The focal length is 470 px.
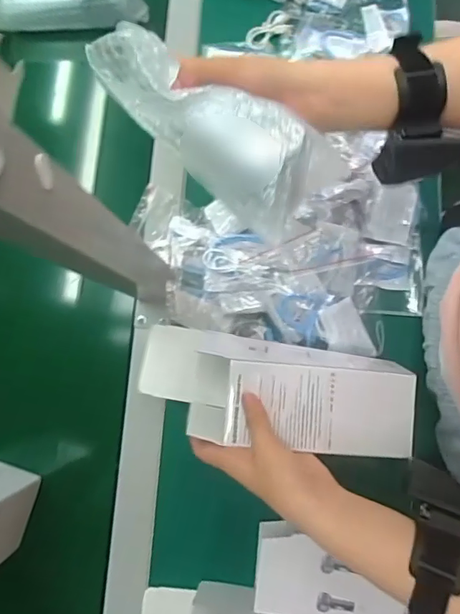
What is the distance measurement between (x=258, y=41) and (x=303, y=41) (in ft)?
0.185

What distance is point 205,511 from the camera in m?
0.618

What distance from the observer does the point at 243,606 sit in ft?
1.567

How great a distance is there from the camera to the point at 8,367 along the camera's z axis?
758 millimetres

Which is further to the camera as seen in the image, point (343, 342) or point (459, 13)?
point (459, 13)

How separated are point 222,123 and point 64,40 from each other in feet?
1.481

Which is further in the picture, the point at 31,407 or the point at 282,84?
the point at 31,407

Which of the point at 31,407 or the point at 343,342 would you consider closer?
the point at 343,342

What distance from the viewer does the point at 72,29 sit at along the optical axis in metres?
0.566

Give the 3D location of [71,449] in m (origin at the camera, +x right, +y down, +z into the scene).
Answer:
(-0.258, 0.228, 0.813)

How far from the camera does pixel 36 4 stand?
525 mm

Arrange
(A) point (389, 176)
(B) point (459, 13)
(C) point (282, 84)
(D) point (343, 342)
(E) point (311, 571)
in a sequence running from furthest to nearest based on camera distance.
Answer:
(B) point (459, 13) → (D) point (343, 342) → (E) point (311, 571) → (A) point (389, 176) → (C) point (282, 84)

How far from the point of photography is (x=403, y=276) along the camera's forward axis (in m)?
0.510

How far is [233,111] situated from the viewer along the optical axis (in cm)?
28.0

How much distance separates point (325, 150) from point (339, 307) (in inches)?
8.44

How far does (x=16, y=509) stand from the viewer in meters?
0.482

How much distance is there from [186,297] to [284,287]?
11.0 cm

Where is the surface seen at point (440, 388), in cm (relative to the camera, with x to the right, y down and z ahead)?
(18.6, 7.0, 41.7)

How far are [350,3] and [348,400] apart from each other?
0.479 meters

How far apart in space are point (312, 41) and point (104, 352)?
23.39 inches

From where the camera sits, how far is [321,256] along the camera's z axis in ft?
1.576

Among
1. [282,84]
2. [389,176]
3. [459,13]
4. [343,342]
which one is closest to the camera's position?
[282,84]

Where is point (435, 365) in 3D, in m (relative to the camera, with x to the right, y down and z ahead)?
(0.181, 0.050, 0.414)
